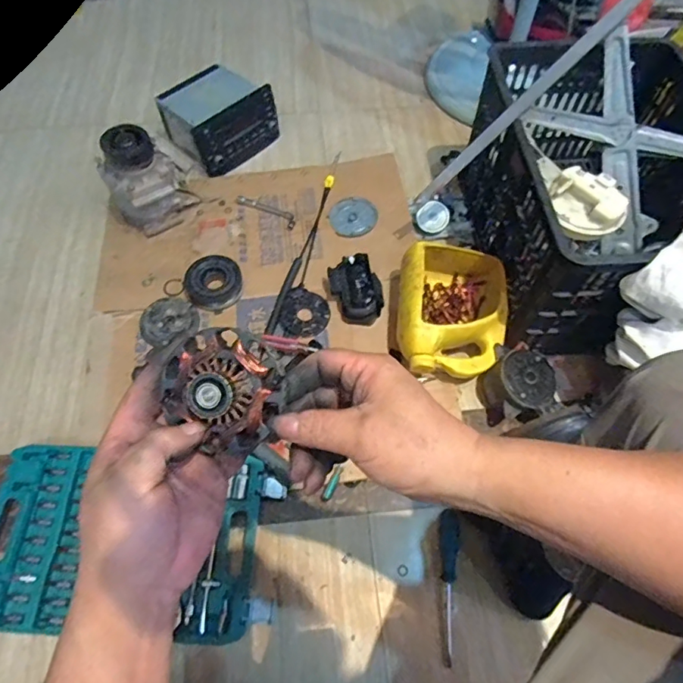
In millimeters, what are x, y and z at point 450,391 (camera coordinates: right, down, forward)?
(188, 86, 855)

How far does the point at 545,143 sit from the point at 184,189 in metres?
0.798

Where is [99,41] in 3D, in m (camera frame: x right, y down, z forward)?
(-0.671, -0.832, 1.372)

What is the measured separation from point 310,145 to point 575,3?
69.1 centimetres

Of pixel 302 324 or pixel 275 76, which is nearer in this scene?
pixel 302 324

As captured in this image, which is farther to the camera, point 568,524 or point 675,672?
point 675,672

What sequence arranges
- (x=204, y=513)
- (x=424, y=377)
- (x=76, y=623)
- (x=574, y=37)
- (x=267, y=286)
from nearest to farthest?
1. (x=76, y=623)
2. (x=204, y=513)
3. (x=424, y=377)
4. (x=267, y=286)
5. (x=574, y=37)

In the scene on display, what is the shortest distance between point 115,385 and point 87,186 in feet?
1.757

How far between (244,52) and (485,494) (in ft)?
4.784

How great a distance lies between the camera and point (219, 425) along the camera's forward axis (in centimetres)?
30.7

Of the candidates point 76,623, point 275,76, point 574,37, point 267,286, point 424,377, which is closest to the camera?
point 76,623

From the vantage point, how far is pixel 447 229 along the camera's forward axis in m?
1.046

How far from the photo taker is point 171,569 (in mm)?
278

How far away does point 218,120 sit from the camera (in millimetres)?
1059

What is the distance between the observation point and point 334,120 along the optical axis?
1.223 meters

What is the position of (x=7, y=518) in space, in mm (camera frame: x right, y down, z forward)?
(-509, 269, 754)

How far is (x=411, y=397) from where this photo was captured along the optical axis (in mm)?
290

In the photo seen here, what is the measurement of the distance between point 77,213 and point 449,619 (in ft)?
3.543

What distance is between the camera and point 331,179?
1.097m

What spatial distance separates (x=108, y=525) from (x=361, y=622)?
55.5 centimetres

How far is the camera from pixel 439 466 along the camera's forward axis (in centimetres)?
27.7

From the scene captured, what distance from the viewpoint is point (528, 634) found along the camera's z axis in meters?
0.674
